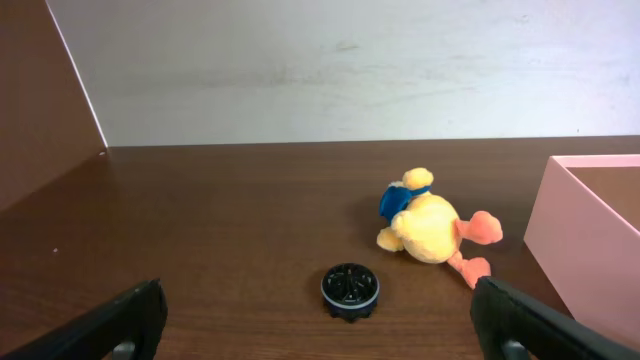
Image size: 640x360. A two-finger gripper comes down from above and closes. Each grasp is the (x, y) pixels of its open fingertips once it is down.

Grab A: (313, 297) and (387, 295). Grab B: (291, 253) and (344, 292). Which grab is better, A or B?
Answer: A

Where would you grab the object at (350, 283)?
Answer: [[311, 298], [390, 297]]

